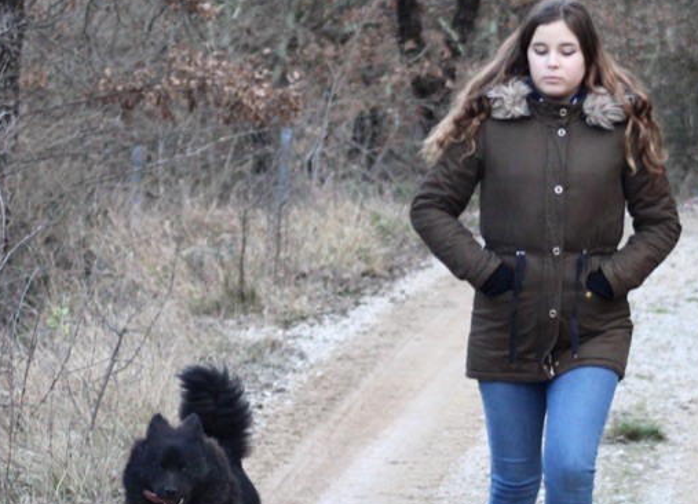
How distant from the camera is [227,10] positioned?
41606mm

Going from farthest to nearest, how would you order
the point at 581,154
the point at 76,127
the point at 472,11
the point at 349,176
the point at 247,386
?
1. the point at 472,11
2. the point at 349,176
3. the point at 76,127
4. the point at 247,386
5. the point at 581,154

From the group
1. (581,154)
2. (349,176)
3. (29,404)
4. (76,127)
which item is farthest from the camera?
(349,176)

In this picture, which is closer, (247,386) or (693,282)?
(247,386)

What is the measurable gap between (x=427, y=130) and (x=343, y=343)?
17.0m

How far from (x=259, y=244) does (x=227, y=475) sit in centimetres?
1823

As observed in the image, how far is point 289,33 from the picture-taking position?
46.7 meters

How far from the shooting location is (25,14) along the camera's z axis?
88.9ft

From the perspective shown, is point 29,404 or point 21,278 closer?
point 29,404

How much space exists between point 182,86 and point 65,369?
28.7ft

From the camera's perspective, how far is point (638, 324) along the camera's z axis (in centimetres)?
2932

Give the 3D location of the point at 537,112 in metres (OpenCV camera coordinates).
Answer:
(0.69, -0.51, 12.38)

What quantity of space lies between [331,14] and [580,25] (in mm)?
34966

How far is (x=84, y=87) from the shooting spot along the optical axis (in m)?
29.4

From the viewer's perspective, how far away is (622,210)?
41.0ft

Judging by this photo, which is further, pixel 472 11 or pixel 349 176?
pixel 472 11

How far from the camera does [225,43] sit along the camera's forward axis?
40.2 m

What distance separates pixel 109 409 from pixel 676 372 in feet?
22.3

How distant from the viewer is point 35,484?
17.7 m

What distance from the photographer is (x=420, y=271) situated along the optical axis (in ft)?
113

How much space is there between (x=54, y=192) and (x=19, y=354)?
7978mm

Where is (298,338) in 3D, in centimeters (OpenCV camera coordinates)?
(-41, 69, 2741)

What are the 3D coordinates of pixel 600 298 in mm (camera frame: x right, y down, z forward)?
(914, 167, 12325)
